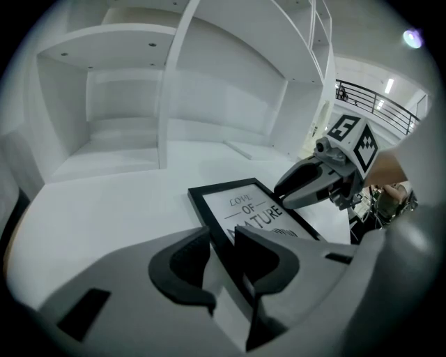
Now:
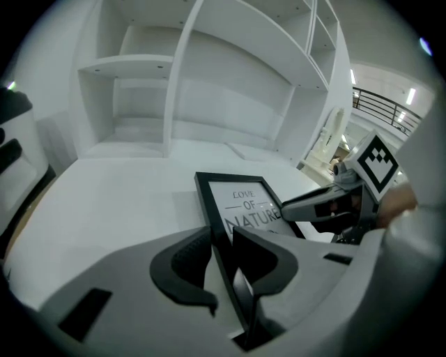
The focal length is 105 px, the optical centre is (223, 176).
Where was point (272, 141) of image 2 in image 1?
[267, 137]
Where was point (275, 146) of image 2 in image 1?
[270, 141]
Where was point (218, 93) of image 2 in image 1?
[214, 86]
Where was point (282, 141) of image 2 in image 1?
[277, 136]
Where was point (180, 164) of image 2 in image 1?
[189, 174]
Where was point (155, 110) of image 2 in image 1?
[143, 108]
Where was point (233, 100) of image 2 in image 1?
[229, 95]
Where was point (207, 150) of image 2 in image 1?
[210, 152]
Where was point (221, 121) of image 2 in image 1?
[218, 118]
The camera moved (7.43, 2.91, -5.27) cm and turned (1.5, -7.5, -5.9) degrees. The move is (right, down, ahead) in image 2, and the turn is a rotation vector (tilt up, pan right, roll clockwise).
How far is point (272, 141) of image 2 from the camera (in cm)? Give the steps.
In image 1: (267, 137)
Lens distortion: small
Corrected for the turn = (267, 137) rotated by (-1.5, 7.5, 5.9) degrees = (288, 143)
Parallax in x = 288 - 272 = 16 px
Pixels from centre = 288 - 223 = 65 px
Depth = (focal length * move right - pixels from centre * move ahead) / parallax = (105 * 7.43 - 65 * (-5.27)) / 16 = (780.15 - (-342.55)) / 16 = 1122.7 / 16 = 70.2 cm
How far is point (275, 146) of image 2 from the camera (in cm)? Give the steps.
In image 1: (270, 141)
Lens distortion: too large to triangulate
Depth by eye: about 72.4 cm
